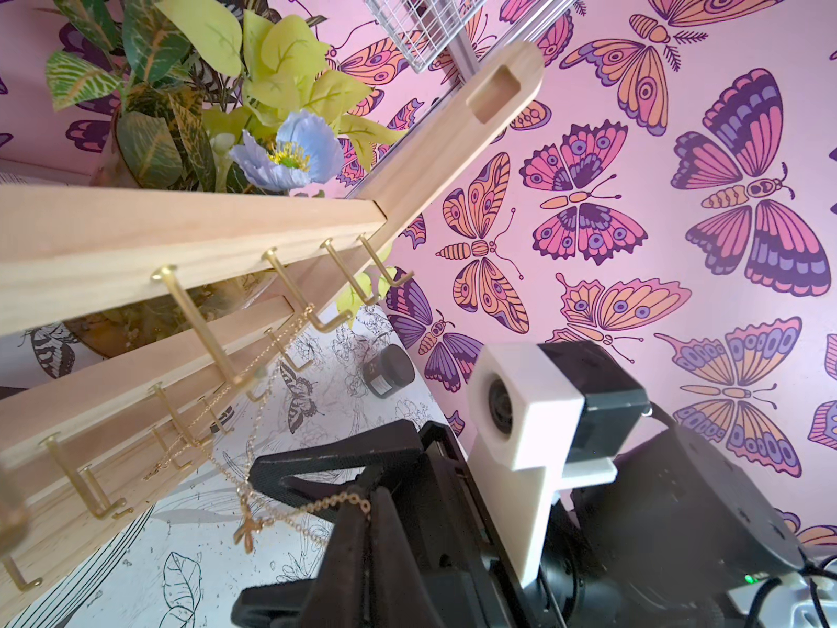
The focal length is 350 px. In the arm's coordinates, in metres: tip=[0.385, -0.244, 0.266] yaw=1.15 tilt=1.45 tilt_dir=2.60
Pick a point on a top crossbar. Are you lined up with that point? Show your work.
Top crossbar: pixel (101, 234)
Going straight down, the gripper lands: below the picture
Offset right in the picture ≈ -0.084 m
Offset up in the picture ≈ 0.016 m
Picture right, in the arm's axes = (cos(yaw), sin(yaw)) = (cos(1.15), sin(1.15)) = (0.408, 0.913)
Picture up, in the arm's axes = (-sin(yaw), cos(yaw)) = (-0.913, 0.408)
Move = offset right × picture right + offset up × picture up = -0.084 × (0.408, 0.913) + 0.016 × (-0.913, 0.408) = (-0.049, -0.070) m
Target = tip + move = (0.385, -0.244) + (-0.049, -0.070) = (0.336, -0.314) m
Distance to move = √((-0.049)² + (-0.070)²) = 0.085 m
Lined up (within 0.02 m)? 0.085 ≥ 0.02, so no
